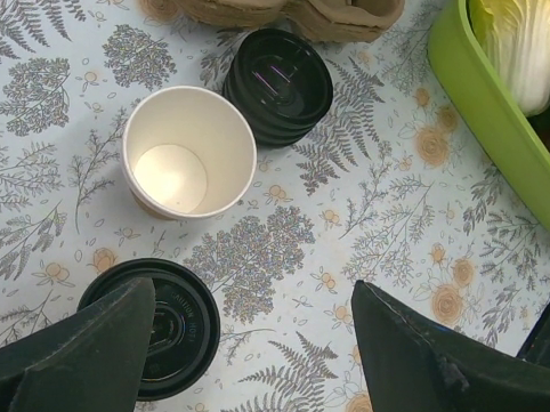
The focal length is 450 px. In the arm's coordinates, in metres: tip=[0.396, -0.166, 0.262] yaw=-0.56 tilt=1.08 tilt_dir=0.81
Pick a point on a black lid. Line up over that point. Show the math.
Black lid: pixel (186, 330)
Going straight down, the gripper lands at: (180, 299)
Error right in the image ≈ 0.004 m
Error up in the image ≈ -0.018 m
Image right, in the arm's axes = (cos(yaw), sin(yaw)) = (cos(-0.56), sin(-0.56)) = (0.847, -0.531)
Image up, in the arm's axes = (-sin(yaw), cos(yaw)) = (0.531, 0.847)
Move = error right × image right + error up × image up = 0.004 × (0.847, -0.531) + (-0.018) × (0.531, 0.847) = (-0.006, -0.017) m
New position = tip + move = (0.396, -0.166) + (-0.006, -0.017) = (0.390, -0.183) m
Length of the move = √((-0.006)² + (-0.017)²) = 0.018 m
Lined up already (within 0.02 m)? 0.018 < 0.02, so yes
